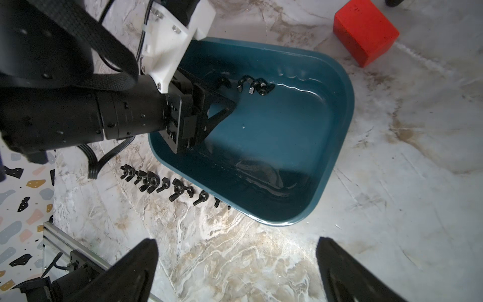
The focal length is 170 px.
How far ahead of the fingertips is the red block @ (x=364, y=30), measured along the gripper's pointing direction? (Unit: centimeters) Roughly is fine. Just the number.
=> 14
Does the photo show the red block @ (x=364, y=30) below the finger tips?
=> no
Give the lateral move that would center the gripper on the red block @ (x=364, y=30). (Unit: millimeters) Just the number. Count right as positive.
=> 125
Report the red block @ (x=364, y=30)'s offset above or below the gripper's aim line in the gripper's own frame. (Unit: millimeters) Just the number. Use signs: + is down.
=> -112
